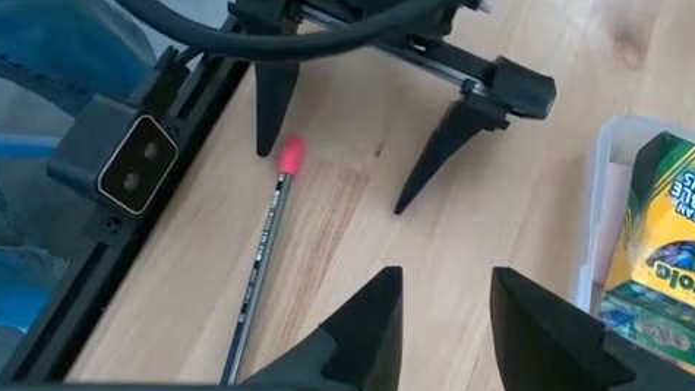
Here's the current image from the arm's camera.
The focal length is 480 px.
the green-and-yellow crayon box located at (689,264) horizontal side vs hand = Right
approach-axis distance from fingertips to the green-and-yellow crayon box located at (689,264) = 12.3 cm
